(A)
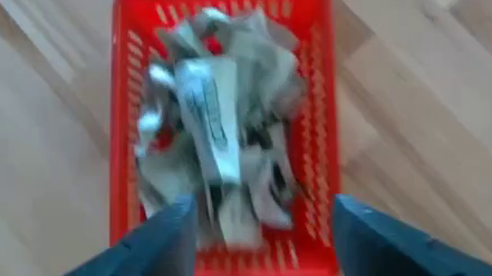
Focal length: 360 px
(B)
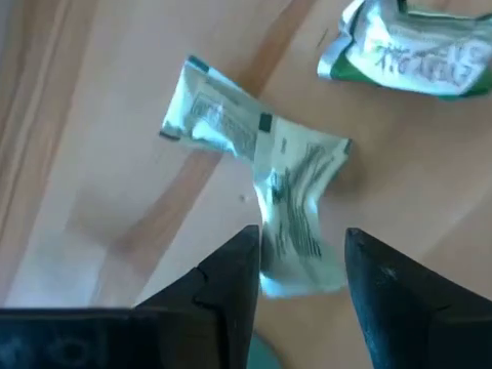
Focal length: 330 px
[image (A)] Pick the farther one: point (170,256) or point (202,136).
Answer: point (202,136)
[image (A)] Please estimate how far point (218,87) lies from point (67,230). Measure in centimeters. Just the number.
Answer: 14.8
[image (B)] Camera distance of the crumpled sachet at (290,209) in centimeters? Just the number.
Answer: 10.7
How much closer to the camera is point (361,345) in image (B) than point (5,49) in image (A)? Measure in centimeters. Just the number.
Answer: 10.0
